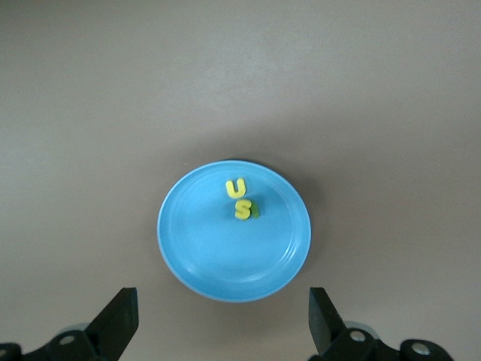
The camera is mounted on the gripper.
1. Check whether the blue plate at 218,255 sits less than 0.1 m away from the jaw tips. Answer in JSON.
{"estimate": false}
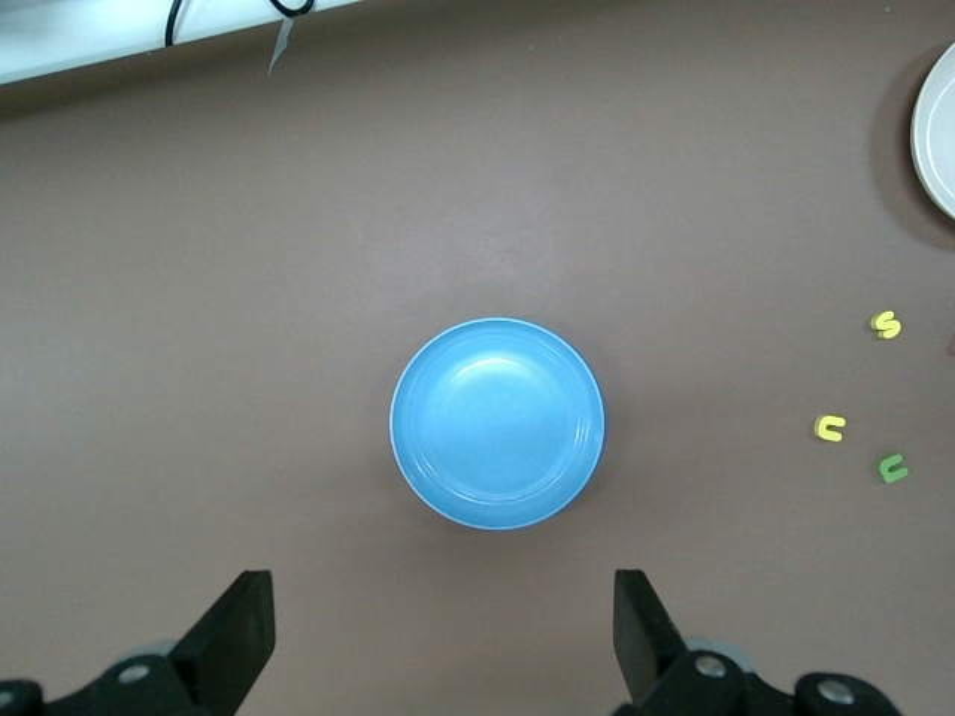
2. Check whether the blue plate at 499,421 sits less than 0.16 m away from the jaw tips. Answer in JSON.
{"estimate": false}
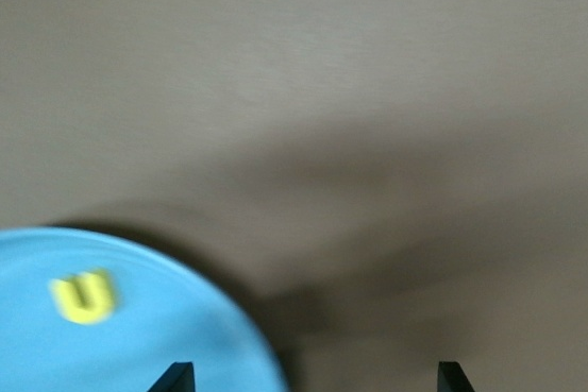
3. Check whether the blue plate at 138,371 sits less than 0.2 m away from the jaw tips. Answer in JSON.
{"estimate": true}
